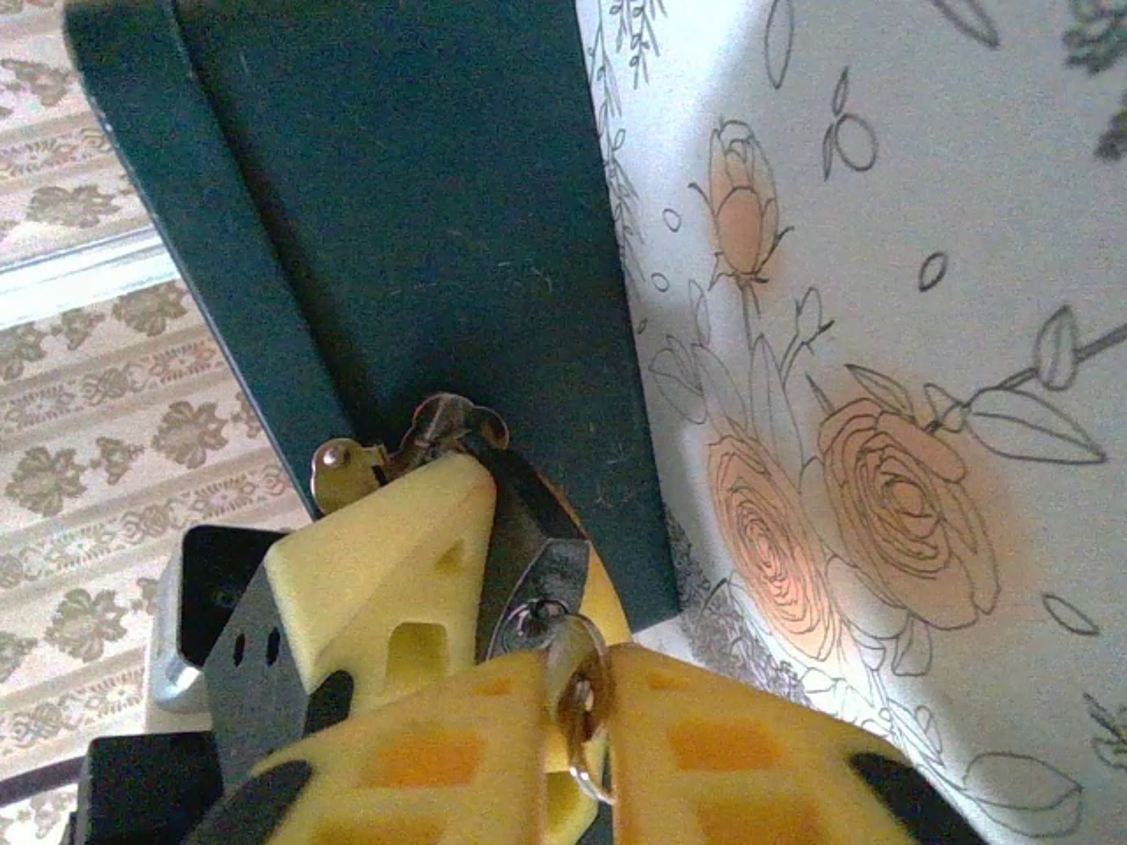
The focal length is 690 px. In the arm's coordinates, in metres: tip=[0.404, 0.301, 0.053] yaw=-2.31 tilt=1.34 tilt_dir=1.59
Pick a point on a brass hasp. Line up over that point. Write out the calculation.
Brass hasp: pixel (354, 469)
Spot straight below the gripper: (824, 593)
Offset right in the picture ~ -0.048 m
Offset up in the picture ~ -0.020 m, after correcting for the viewing angle (in raw pixels, the point is above the landing spot)
Picture right, in the arm's axes = (cos(yaw), sin(yaw)) = (cos(-2.31), sin(-2.31)) = (-0.674, -0.739)
Picture up, in the arm's axes = (-sin(yaw), cos(yaw)) = (0.739, -0.674)
Move = offset right * picture right + offset up * picture up = -0.048 * (-0.674, -0.739) + (-0.020) * (0.739, -0.674) = (0.018, 0.049) m
Target = tip + move = (0.404, 0.301) + (0.018, 0.049) = (0.422, 0.350) m
Length of the move = sqrt(0.018**2 + 0.049**2) = 0.052 m
Already lined up (within 0.02 m)? 0.052 >= 0.02, so no
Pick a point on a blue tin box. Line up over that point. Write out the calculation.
Blue tin box: pixel (405, 229)
Spot straight below the gripper: (824, 593)
Offset right in the picture ~ -0.079 m
Offset up in the picture ~ 0.002 m
Picture right, in the arm's axes = (cos(yaw), sin(yaw)) = (cos(-2.31), sin(-2.31)) = (-0.674, -0.739)
Picture up, in the arm's axes = (-sin(yaw), cos(yaw)) = (0.739, -0.674)
Move = offset right * picture right + offset up * picture up = -0.079 * (-0.674, -0.739) + 0.002 * (0.739, -0.674) = (0.055, 0.057) m
Target = tip + move = (0.404, 0.301) + (0.055, 0.057) = (0.459, 0.358) m
Length of the move = sqrt(0.055**2 + 0.057**2) = 0.079 m
Already lined up (within 0.02 m)? 0.079 >= 0.02, so no
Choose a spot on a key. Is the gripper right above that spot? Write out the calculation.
Key: pixel (576, 678)
Spot straight below the gripper: (824, 593)
Offset right in the picture ~ 0.000 m
Offset up in the picture ~ 0.006 m, after correcting for the viewing angle (in raw pixels, the point is below the landing spot)
Picture right, in the arm's axes = (cos(yaw), sin(yaw)) = (cos(-2.31), sin(-2.31)) = (-0.674, -0.739)
Picture up, in the arm's axes = (-sin(yaw), cos(yaw)) = (0.739, -0.674)
Move = offset right * picture right + offset up * picture up = 0.000 * (-0.674, -0.739) + 0.006 * (0.739, -0.674) = (0.004, -0.004) m
Target = tip + move = (0.404, 0.301) + (0.004, -0.004) = (0.408, 0.297) m
Length of the move = sqrt(0.004**2 + (-0.004)**2) = 0.006 m
Lined up (within 0.02 m)? 0.006 < 0.02, so yes
